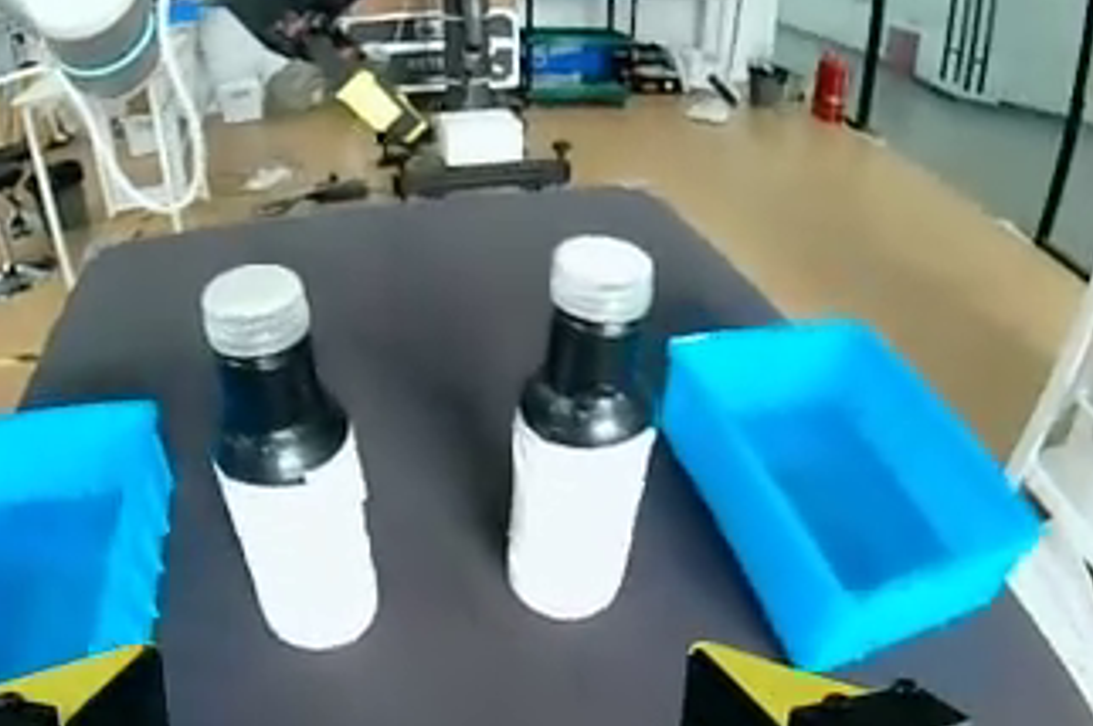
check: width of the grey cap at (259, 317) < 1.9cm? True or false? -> false
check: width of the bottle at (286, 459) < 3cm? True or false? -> false
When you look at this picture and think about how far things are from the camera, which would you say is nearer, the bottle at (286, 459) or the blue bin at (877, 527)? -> the bottle
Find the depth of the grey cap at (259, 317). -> 25.4cm
